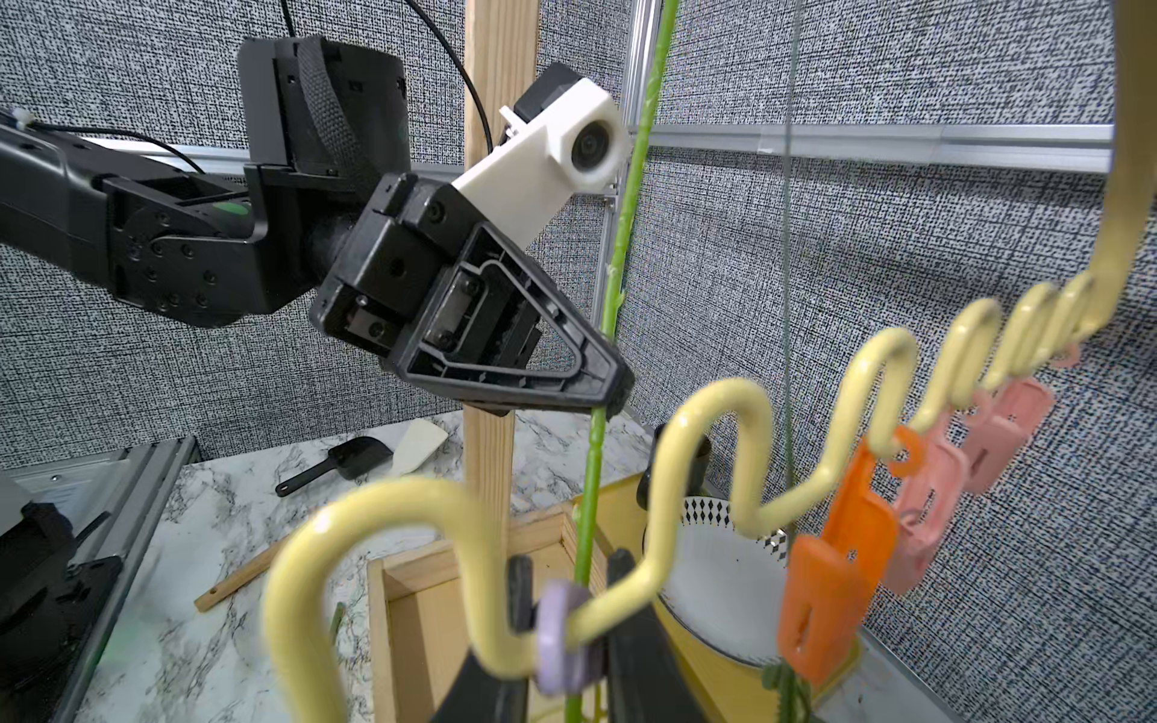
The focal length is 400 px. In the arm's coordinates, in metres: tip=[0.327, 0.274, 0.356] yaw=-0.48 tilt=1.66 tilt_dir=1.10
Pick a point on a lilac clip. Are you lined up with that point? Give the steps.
Lilac clip: at (557, 632)
Going straight down, the gripper lands: below the picture
Error right in the picture ≈ -0.004 m
Error up in the picture ≈ -0.021 m (measured in the arm's xy plane; from this camera angle, the point appears above the landing spot)
Picture right, in the arm's axes = (cos(yaw), sin(yaw)) = (cos(-0.48), sin(-0.48)) = (0.887, -0.462)
Picture up, in the arm's axes = (-sin(yaw), cos(yaw)) = (0.462, 0.887)
Move = error right × picture right + error up × picture up = -0.004 × (0.887, -0.462) + (-0.021) × (0.462, 0.887) = (-0.013, -0.017) m
New position = tip + move = (0.327, 0.274) + (-0.013, -0.017) = (0.314, 0.257) m
Distance to move = √((-0.013)² + (-0.017)²) = 0.021 m
Lined up (within 0.02 m)? 0.021 ≥ 0.02, so no
